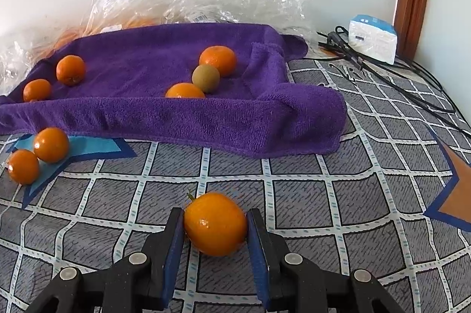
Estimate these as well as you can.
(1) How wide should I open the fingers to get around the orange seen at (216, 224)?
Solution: 3.1 cm
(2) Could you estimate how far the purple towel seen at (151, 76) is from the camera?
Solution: 25.1 cm
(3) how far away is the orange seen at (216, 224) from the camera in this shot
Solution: 9.9 cm
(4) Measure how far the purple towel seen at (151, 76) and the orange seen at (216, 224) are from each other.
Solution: 20.8 cm
